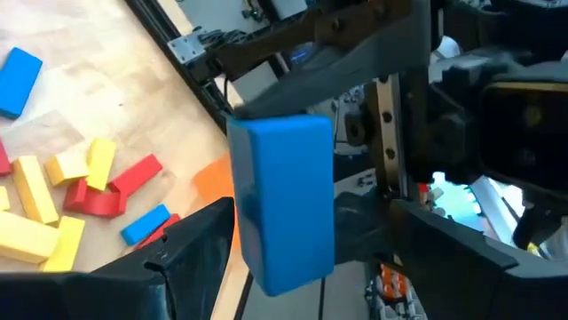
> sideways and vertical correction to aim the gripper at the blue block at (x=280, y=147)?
In the wrist camera view, aligning the jaws with the blue block at (x=280, y=147) takes a move of 0.5 inches left and 1.1 inches up.
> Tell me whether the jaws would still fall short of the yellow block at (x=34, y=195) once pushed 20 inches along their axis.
Nope
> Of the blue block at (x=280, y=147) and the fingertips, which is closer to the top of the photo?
The blue block at (x=280, y=147) is closer to the top edge than the fingertips.
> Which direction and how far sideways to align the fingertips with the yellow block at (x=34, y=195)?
In the left-right direction, the yellow block at (x=34, y=195) is displaced from the claw by 10.9 inches left.
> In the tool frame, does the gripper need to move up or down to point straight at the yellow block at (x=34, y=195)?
In the end effector's frame, the vertical direction toward the yellow block at (x=34, y=195) is down.
